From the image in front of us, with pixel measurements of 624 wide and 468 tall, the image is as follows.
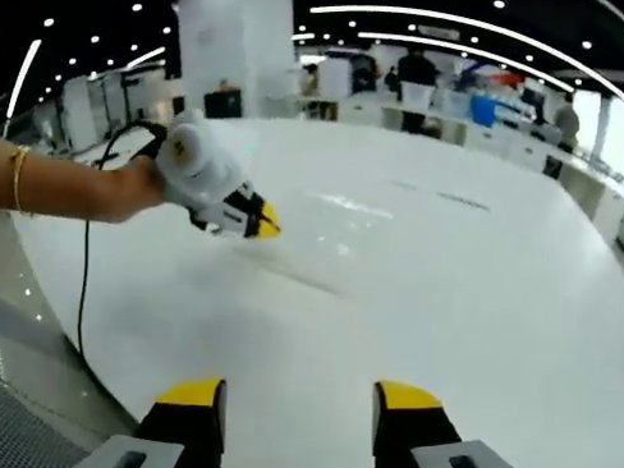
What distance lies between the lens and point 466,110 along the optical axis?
1.946m

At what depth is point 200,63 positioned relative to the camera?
2.236m

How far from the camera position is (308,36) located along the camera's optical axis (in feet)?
14.287

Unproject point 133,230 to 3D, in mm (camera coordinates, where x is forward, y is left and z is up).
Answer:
(396, 307, 10)

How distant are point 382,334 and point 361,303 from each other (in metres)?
0.044

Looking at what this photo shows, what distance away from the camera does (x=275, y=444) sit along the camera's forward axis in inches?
6.04

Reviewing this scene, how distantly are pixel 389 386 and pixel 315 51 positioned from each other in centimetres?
577.0

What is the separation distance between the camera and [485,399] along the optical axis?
173 mm

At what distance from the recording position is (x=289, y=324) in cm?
25.4

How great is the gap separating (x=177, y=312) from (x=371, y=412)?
217mm

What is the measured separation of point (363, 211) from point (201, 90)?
9.018 feet

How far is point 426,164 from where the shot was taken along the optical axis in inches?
27.47

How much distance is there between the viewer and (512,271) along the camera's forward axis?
320 mm

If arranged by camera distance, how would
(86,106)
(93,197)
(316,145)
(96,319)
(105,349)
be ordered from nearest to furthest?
(93,197) → (105,349) → (96,319) → (316,145) → (86,106)

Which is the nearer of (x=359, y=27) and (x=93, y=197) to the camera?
(x=93, y=197)

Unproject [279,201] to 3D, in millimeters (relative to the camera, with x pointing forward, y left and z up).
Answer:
(475, 57, 58)

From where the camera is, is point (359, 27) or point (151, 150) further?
point (359, 27)

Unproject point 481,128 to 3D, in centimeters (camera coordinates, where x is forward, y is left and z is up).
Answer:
(181.7, -141.4, 89.3)

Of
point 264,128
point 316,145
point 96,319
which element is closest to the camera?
point 96,319

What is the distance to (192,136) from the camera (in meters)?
0.162

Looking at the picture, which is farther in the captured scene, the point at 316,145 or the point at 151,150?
the point at 316,145

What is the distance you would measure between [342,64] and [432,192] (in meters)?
2.059

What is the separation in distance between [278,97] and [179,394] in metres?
2.755
